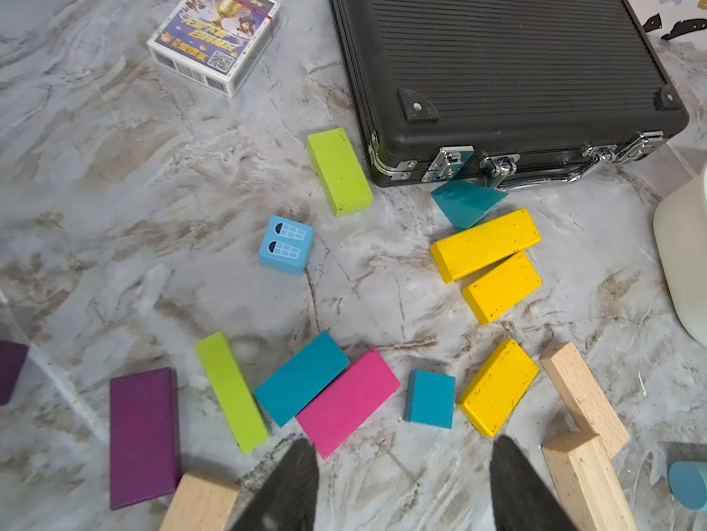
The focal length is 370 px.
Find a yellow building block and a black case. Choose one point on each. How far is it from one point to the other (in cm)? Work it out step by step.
Yellow building block: at (493, 394), depth ≈ 24.9 cm
Black case: at (511, 84), depth ≈ 28.4 cm
Offset in the image plane ≈ 21.2 cm
Depth offset = 28.4 - 24.9 = 3.5 cm
Straight-line distance = sqrt(offset in the image plane^2 + depth offset^2) = sqrt(21.2^2 + 3.5^2) = 21.5 cm
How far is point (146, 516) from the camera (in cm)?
19.2
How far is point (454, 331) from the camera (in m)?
0.27
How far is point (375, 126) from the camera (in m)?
0.26
